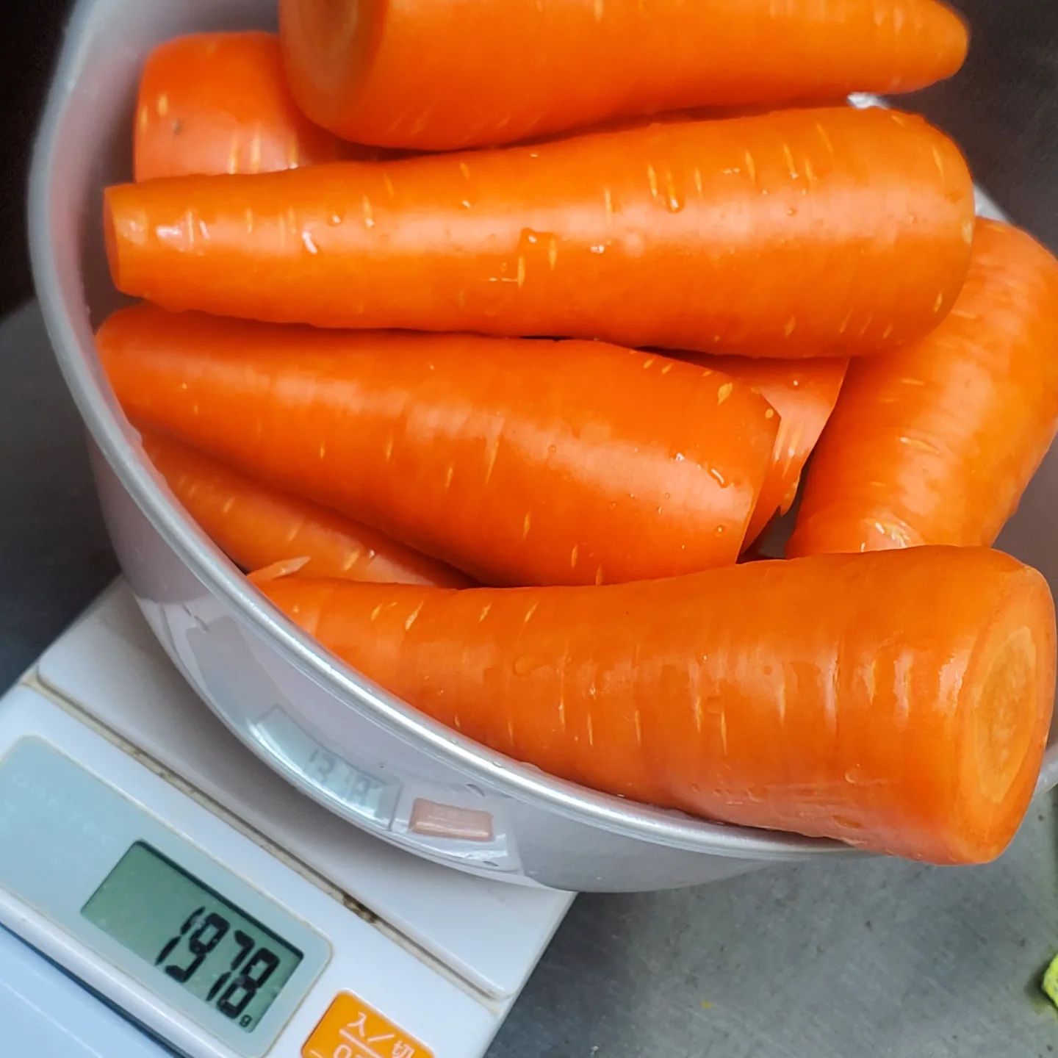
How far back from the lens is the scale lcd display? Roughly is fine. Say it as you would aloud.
Three hundred forty-one millimetres.
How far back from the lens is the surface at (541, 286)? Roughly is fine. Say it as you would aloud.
Three hundred forty-four millimetres.
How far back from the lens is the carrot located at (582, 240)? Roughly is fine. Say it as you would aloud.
Three hundred forty-three millimetres.
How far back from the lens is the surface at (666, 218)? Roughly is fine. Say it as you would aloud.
Three hundred forty-four millimetres.
